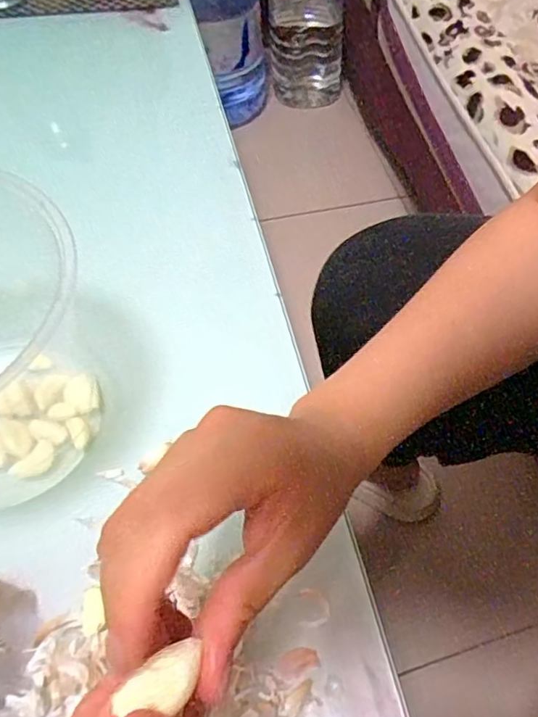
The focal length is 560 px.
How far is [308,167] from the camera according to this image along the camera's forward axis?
5.008 ft

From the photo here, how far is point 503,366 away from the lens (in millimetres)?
309

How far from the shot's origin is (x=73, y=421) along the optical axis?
36.3 cm

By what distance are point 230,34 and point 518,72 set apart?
0.608 meters

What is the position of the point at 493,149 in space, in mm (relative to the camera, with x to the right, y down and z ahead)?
(284, -256, 638)

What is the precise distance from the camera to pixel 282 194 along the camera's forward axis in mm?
1545

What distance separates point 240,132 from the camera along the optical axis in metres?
1.314

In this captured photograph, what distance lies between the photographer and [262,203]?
5.072 feet

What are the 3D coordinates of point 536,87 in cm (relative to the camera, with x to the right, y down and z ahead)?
(36.5, -36.0, 68.2)

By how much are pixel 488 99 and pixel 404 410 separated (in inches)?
23.02

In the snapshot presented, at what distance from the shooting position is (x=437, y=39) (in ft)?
2.491

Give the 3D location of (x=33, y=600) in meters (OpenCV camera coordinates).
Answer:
(-0.117, 0.128, 0.322)

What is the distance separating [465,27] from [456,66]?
3.06 inches

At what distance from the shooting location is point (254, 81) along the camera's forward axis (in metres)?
1.210

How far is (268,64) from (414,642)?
3.699 ft

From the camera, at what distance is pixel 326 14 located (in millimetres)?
1152

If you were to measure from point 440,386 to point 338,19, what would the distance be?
1146 millimetres
